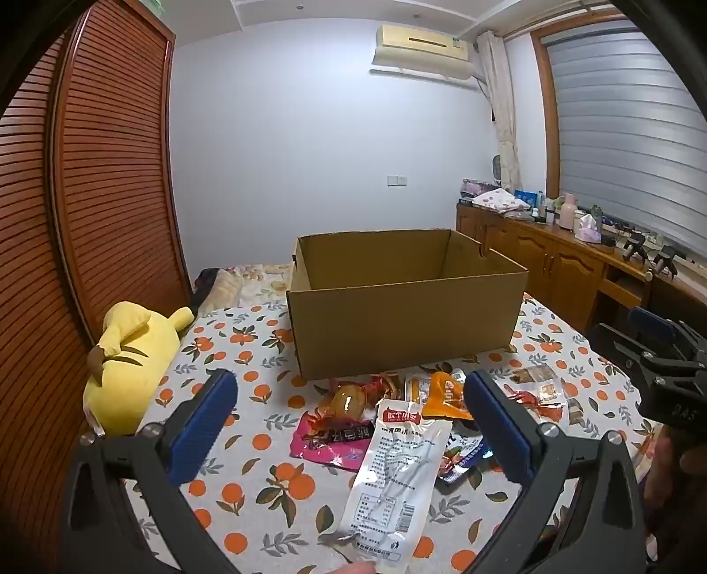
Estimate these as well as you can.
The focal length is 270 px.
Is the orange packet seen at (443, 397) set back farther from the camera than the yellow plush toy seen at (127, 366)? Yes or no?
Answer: No
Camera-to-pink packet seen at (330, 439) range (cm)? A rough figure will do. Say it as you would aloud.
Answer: Twenty-three centimetres
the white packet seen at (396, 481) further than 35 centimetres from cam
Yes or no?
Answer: No
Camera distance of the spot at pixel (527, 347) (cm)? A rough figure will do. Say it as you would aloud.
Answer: Thirty-five centimetres
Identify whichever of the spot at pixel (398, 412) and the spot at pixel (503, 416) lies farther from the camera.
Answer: The spot at pixel (398, 412)
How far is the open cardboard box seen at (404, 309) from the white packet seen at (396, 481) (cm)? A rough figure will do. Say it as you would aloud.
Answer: Eighteen centimetres
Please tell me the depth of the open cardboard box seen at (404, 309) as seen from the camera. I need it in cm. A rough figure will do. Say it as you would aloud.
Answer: Twenty-nine centimetres
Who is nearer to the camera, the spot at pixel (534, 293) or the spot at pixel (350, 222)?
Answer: The spot at pixel (534, 293)
